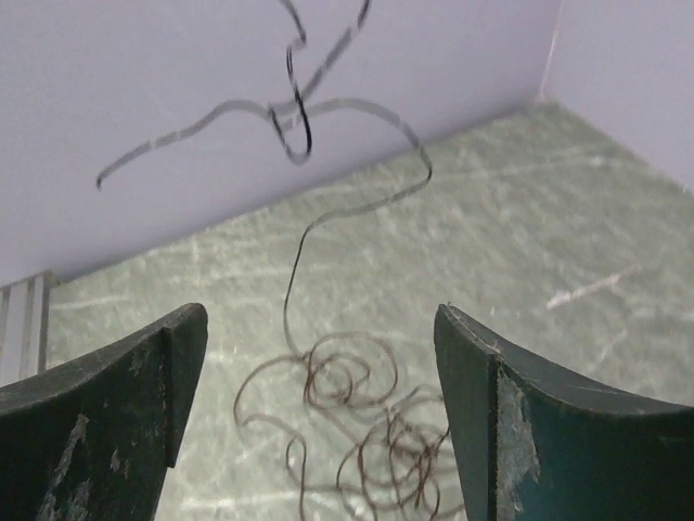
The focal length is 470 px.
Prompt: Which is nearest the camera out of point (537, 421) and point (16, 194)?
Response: Point (537, 421).

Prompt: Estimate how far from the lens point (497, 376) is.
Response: About 9.1 centimeters.

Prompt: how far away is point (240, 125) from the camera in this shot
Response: About 53.2 centimeters.

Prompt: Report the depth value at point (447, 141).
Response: About 63.1 centimeters.

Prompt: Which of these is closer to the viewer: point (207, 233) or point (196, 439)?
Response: Point (196, 439).

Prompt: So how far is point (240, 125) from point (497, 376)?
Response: About 49.8 centimeters.

